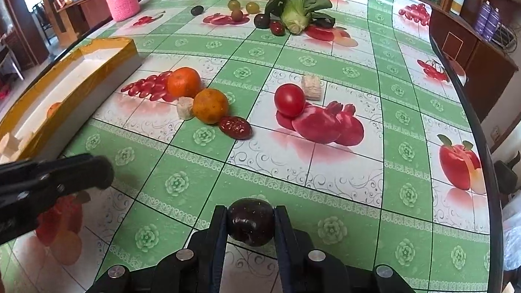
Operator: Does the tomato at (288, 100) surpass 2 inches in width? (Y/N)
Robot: N
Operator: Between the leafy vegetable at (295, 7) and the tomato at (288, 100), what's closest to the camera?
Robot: The tomato, it seems.
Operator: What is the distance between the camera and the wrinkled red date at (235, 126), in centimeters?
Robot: The camera is 18.9 centimeters from the wrinkled red date at (235, 126).
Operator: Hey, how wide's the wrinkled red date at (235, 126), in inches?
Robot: About 0.8 inches, judging by the image.
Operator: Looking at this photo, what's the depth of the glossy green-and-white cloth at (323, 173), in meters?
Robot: The camera is 0.174 meters from the glossy green-and-white cloth at (323, 173).
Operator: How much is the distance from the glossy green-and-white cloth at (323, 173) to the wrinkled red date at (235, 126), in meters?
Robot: 0.081 meters or so.
